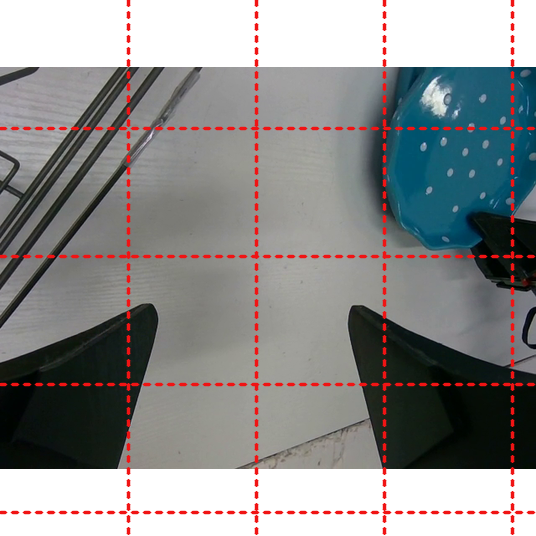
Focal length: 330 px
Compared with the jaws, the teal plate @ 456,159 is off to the right.
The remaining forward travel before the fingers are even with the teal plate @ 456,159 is 8.3 inches.
